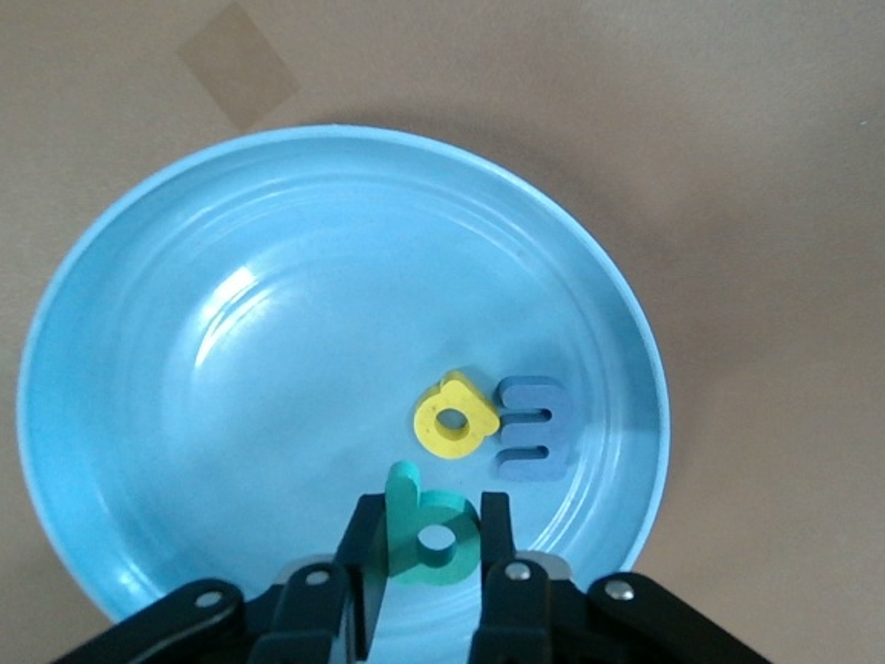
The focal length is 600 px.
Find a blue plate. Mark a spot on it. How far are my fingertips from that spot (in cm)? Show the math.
Where the fingertips would meet: at (433, 527), depth ≈ 16.4 cm
Blue plate: at (253, 388), depth ≈ 19.8 cm
Forward = object depth - fingertip depth = 19.8 - 16.4 = 3.4 cm
Right of the fingertips ≈ -6.2 cm
Down from the fingertips ≈ -3.3 cm
Straight-line distance = sqrt(forward^2 + right^2 + down^2) = sqrt(3.4^2 + (-6.2)^2 + (-3.3)^2) = 7.8 cm
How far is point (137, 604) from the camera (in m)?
0.198
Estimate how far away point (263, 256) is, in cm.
18.5
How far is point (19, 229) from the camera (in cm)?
18.8
